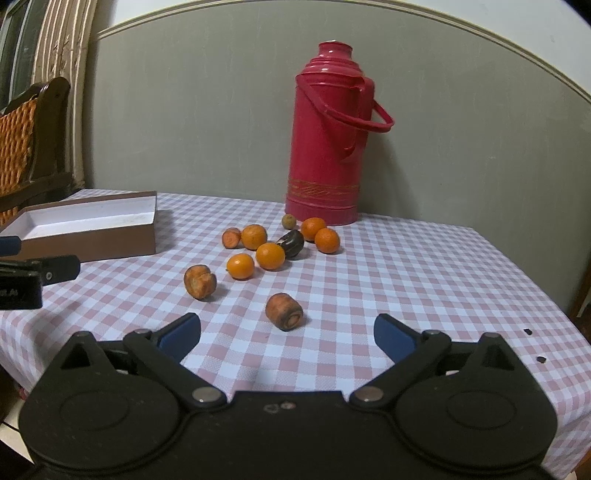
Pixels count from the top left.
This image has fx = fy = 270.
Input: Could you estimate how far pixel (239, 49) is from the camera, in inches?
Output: roughly 21.2 in
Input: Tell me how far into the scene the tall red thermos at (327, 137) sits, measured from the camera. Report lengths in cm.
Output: roughly 45.5 cm
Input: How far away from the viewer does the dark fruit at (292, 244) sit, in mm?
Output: roughly 368 mm
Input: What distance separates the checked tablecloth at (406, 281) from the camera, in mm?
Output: roughly 343 mm
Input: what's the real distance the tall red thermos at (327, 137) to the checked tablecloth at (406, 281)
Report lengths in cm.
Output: roughly 28.0 cm
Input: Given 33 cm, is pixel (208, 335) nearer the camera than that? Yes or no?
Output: yes
